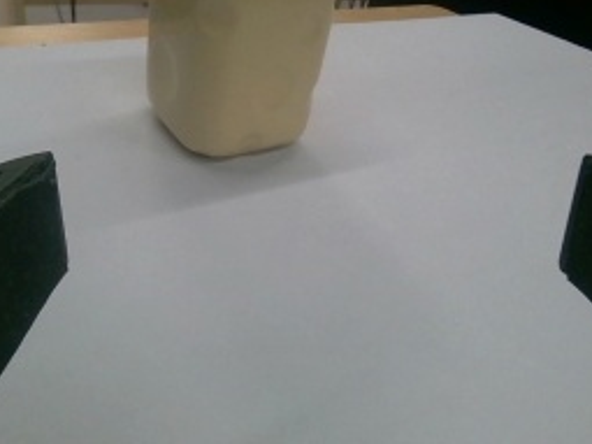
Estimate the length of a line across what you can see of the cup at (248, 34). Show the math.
Physical size ≈ 9.6 cm
Endpoints: (149, 16), (323, 49)
Size in pixels = √((323 − 149)² + (49 − 16)²) = 177 px
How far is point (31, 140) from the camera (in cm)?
28.0
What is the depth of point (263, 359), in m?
0.184
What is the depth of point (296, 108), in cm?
28.8
